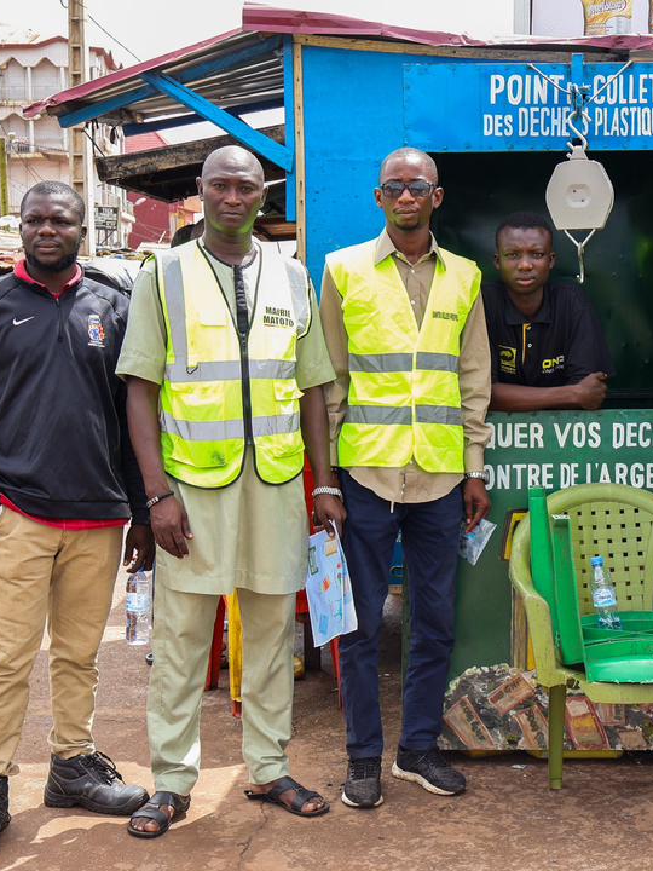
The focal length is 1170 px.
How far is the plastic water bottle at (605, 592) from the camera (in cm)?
407.0
